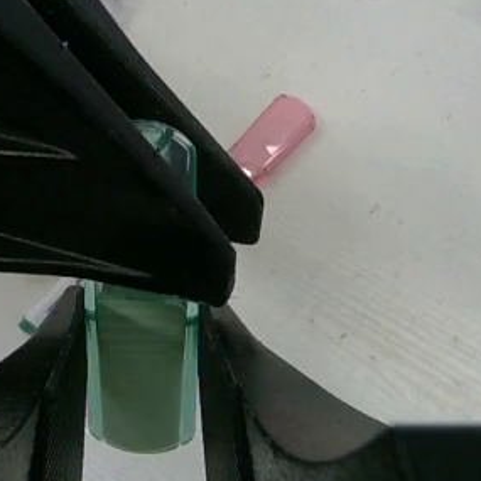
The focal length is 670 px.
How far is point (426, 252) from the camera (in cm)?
33.5
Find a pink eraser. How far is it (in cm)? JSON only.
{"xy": [286, 122], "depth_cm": 36.5}
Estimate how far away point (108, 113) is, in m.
0.109
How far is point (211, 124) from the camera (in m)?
0.390
